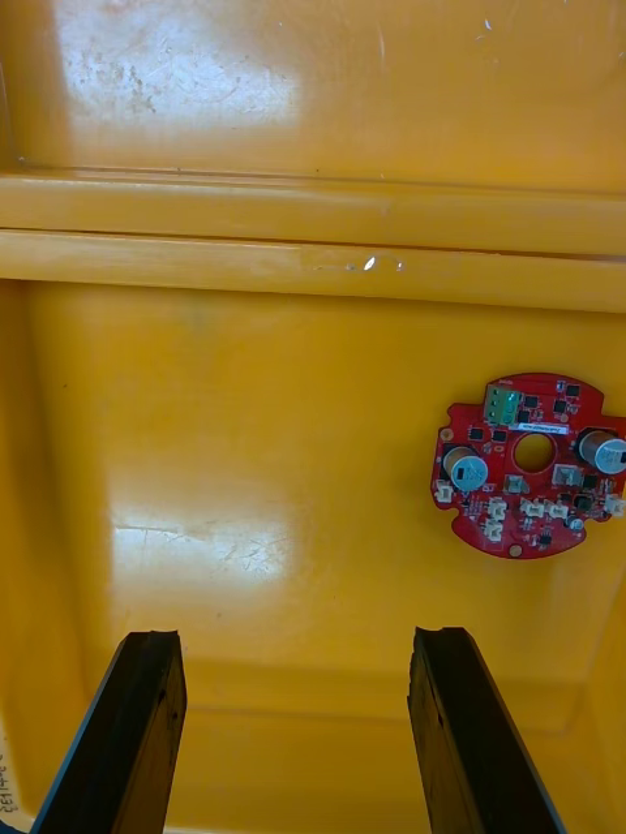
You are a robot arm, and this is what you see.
With the camera at the origin and axes x right, y down, z forward, what are the coordinates of the silver cylindrical component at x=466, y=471 in cm? [7.2, 2.9, 22.3]
